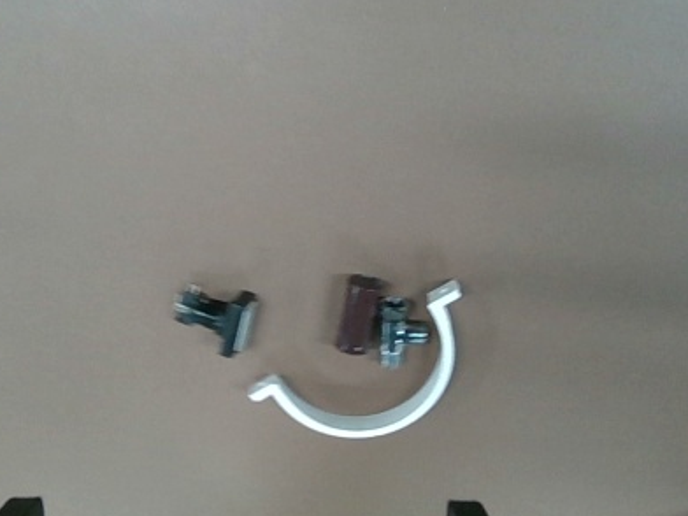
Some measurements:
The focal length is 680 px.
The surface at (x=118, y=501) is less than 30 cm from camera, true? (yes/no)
no

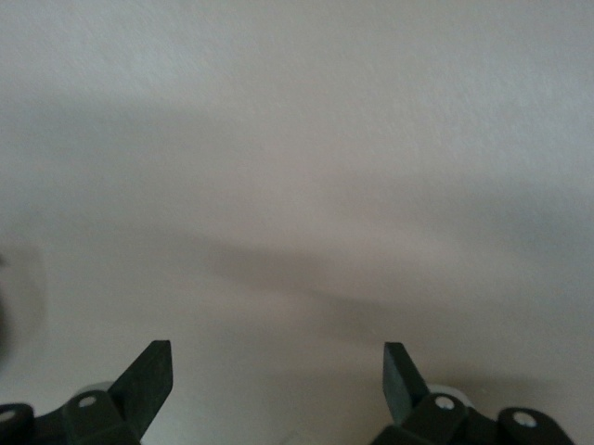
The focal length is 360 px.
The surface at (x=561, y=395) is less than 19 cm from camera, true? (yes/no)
no

